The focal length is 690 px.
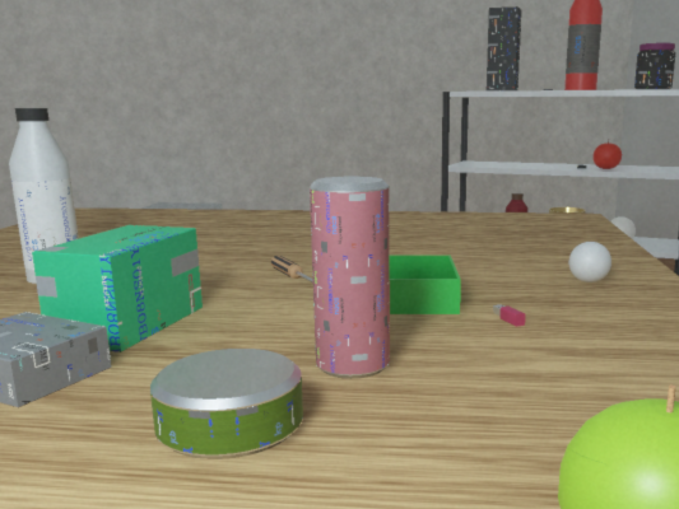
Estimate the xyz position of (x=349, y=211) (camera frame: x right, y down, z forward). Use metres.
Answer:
(0.007, -0.027, 0.442)

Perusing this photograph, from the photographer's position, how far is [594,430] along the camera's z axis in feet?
0.833

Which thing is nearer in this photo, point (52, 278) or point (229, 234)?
point (52, 278)

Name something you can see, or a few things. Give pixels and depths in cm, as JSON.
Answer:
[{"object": "tray", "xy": [424, 290], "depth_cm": 60.6}, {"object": "bottle", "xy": [41, 187], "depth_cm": 73.2}, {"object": "plug", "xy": [510, 314], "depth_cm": 57.4}, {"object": "ball", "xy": [590, 262], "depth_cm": 68.2}]

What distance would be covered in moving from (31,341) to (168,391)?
14.8cm

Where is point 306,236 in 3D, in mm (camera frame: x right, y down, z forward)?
(-46, -25, 987)

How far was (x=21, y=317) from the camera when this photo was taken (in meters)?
0.524

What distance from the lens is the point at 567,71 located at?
166.2cm

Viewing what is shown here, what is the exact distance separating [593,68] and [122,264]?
1415mm

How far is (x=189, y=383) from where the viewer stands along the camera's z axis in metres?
0.383

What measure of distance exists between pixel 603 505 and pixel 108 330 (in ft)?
1.330

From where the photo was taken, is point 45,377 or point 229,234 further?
point 229,234

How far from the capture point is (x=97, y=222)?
1.136 metres

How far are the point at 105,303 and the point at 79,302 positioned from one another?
0.023 m

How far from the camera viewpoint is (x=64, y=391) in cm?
46.6

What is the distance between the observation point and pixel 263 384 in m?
0.378

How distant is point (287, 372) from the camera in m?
0.395
